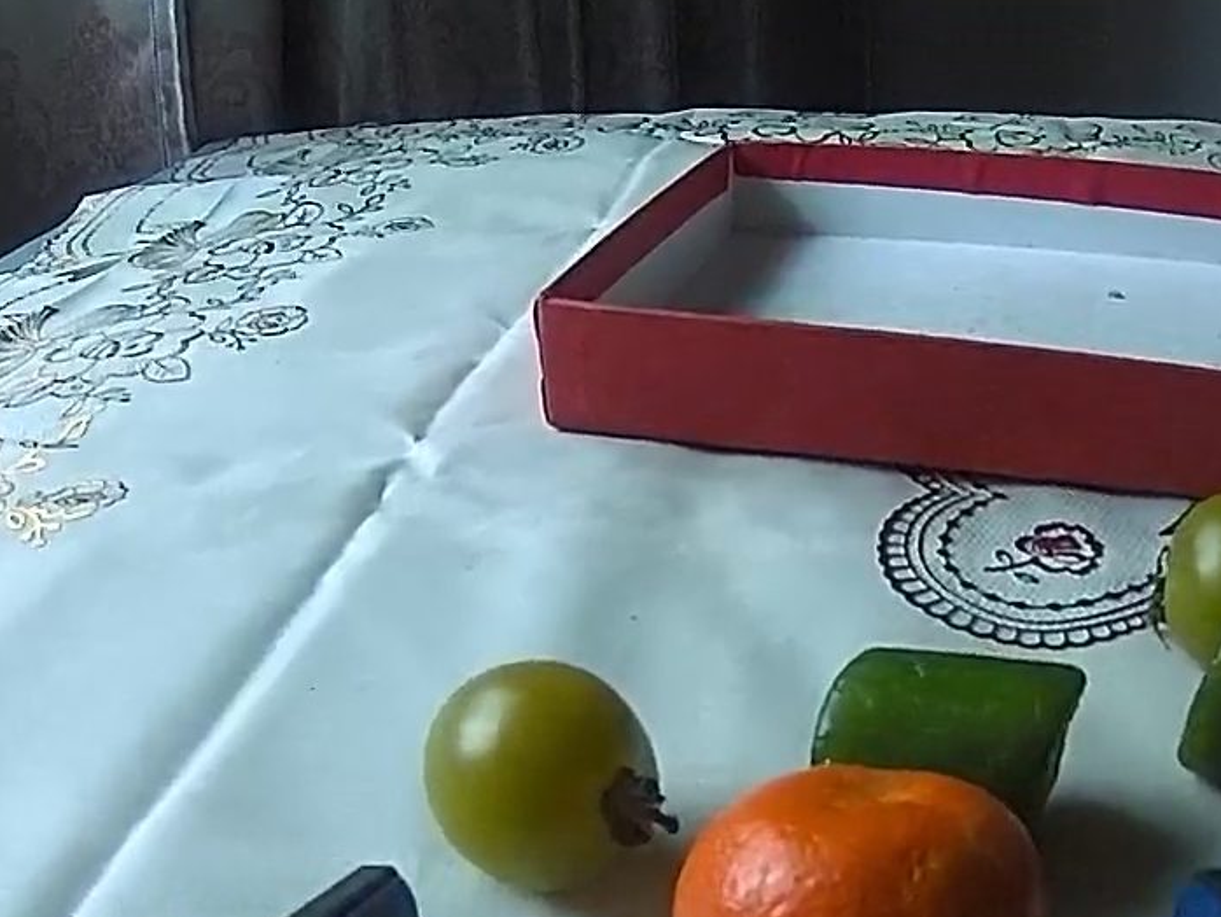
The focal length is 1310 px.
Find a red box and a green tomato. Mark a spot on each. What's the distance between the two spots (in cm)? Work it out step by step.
Red box: at (908, 261), depth: about 42.6 cm
Green tomato: at (539, 767), depth: about 17.4 cm
Difference in the image plane: about 14.7 cm
Depth difference = 42.6 - 17.4 = 25.2 cm
Distance = sqrt(difference in the image plane^2 + depth difference^2) = sqrt(14.7^2 + 25.2^2) = 29.2 cm
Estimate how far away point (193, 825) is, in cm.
19.5
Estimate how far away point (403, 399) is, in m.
0.343
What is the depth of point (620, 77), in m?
1.001
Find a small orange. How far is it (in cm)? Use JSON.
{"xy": [851, 916], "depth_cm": 13.8}
